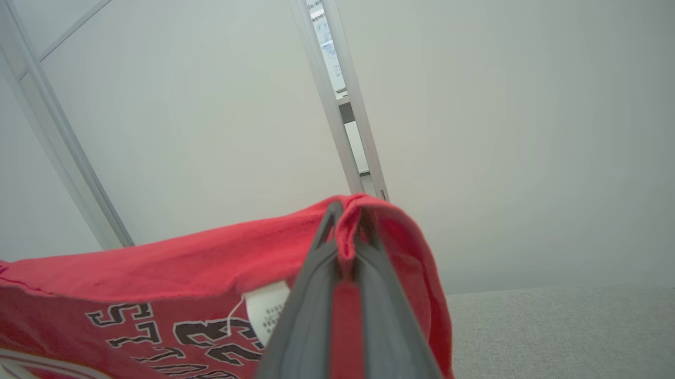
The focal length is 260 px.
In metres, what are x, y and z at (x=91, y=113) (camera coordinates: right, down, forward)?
(-0.873, -0.266, 0.884)

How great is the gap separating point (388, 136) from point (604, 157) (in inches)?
18.60

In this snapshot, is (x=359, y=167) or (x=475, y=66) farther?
(x=359, y=167)

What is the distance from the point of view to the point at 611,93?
0.51 metres

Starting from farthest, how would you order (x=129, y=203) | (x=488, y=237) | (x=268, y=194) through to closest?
(x=129, y=203) → (x=268, y=194) → (x=488, y=237)

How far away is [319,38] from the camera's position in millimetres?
626

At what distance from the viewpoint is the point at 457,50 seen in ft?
1.83

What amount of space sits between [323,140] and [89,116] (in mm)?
874

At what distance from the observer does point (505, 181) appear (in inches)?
24.19

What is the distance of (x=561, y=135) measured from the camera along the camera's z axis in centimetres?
55.5

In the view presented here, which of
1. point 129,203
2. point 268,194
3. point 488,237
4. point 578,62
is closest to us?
point 578,62

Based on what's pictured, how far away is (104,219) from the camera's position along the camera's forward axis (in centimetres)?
97.5

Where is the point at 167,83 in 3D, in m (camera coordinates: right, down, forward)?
(-0.508, -0.313, 0.763)

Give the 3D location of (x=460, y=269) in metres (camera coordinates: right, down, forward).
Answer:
(0.343, 0.227, 0.720)

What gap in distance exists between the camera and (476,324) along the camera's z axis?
38.2 centimetres

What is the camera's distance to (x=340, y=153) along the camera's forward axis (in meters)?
0.71

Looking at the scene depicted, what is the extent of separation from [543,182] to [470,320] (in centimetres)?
40.5

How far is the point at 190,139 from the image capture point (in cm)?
81.4

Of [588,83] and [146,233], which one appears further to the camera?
[146,233]

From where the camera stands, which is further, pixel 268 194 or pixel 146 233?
pixel 146 233

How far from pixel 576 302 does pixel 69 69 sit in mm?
1475

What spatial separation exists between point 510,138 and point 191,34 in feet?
2.81

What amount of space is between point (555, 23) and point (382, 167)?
0.46 metres
